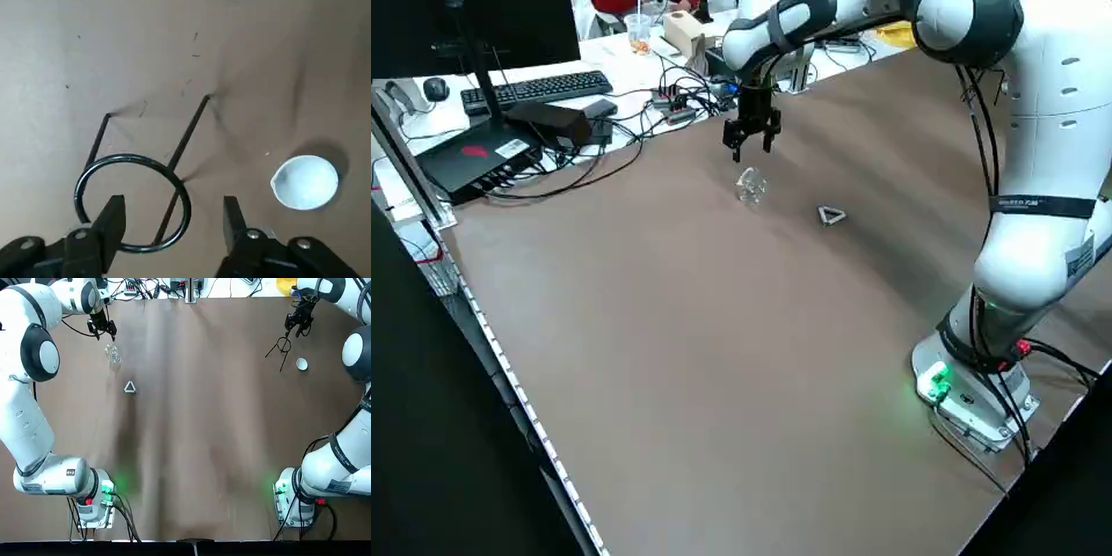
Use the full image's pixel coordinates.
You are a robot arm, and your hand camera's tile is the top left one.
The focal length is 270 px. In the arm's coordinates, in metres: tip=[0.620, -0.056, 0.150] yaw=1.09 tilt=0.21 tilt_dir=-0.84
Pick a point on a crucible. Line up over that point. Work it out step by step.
Crucible: at (305, 182)
Going straight down, the gripper lands at: (180, 183)
Offset right in the picture: about 0.124 m
Offset up in the picture: about -0.066 m
Picture right, in the arm's axes = (cos(yaw), sin(yaw)) = (cos(1.09), sin(1.09)) = (0.462, 0.887)
Picture up, in the arm's axes = (-sin(yaw), cos(yaw)) = (-0.887, 0.462)
Move = offset right * picture right + offset up * picture up = 0.124 * (0.462, 0.887) + (-0.066) * (-0.887, 0.462) = (0.116, 0.079) m
Target = tip + move = (0.620, -0.056) + (0.116, 0.079) = (0.736, 0.023) m
Length of the move = sqrt(0.116^2 + 0.079^2) = 0.140 m
Lined up before moving (within 0.02 m)? 0.140 >= 0.02, so no
